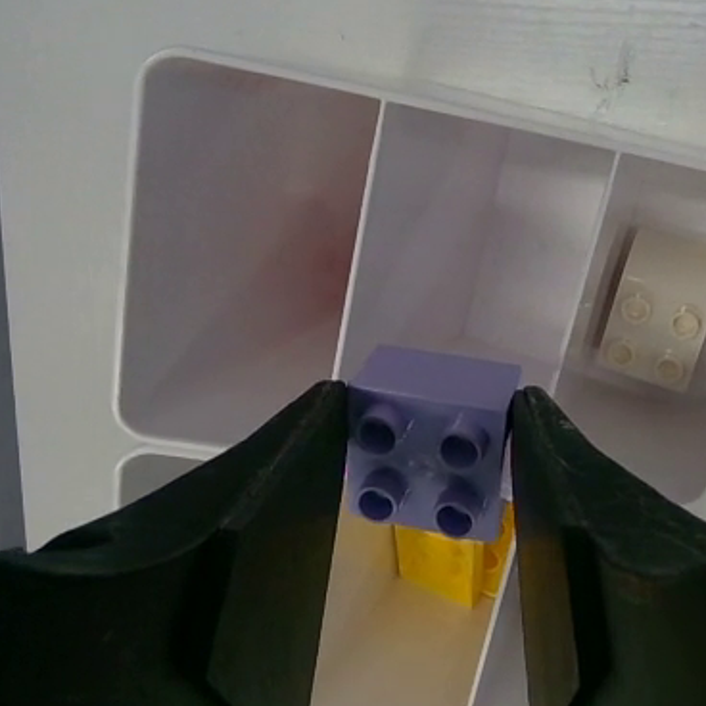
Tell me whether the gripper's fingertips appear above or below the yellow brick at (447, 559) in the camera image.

Above

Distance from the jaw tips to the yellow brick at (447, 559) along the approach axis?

2.5 cm

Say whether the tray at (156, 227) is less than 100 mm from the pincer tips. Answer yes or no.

Yes

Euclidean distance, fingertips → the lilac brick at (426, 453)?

1.1 cm

